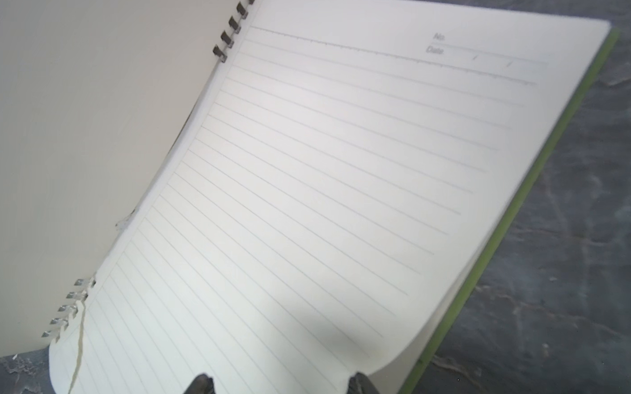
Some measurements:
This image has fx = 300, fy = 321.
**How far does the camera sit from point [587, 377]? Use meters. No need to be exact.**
0.09 meters.

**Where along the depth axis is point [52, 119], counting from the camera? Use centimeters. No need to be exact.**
13 centimeters.

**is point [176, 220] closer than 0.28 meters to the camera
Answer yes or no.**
Yes.

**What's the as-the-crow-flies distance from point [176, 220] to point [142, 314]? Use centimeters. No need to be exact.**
5 centimeters.

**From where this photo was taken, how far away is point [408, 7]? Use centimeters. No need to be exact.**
16 centimeters.

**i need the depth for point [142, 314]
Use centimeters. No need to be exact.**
16 centimeters.

